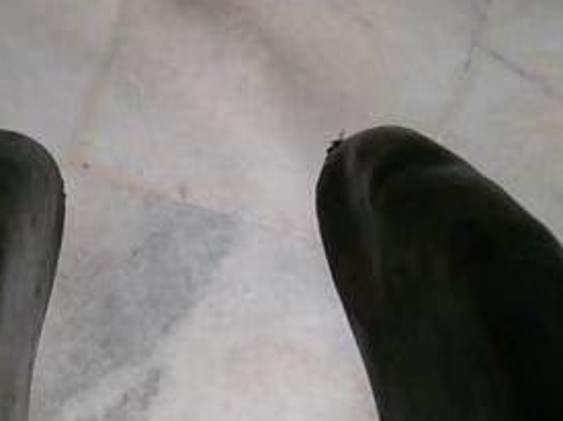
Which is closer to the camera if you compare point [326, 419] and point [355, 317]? Point [355, 317] is nearer the lens.
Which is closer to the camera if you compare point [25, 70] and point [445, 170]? Point [445, 170] is nearer the lens.
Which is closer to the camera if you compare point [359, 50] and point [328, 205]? Point [328, 205] is nearer the lens.
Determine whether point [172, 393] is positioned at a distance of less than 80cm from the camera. yes
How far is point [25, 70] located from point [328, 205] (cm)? Best guess: 55.5cm.
